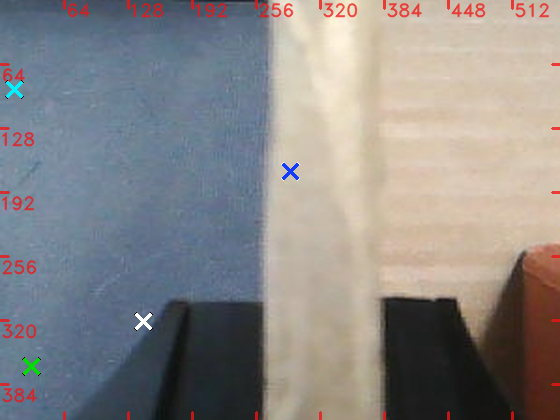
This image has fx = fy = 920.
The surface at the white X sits 0.59 meters from the camera.
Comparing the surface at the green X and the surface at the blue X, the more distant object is the surface at the green X.
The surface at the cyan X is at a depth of 0.74 meters.
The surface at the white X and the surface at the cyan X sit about 0.25 meters from each other.
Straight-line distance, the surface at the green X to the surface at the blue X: 0.53 meters.
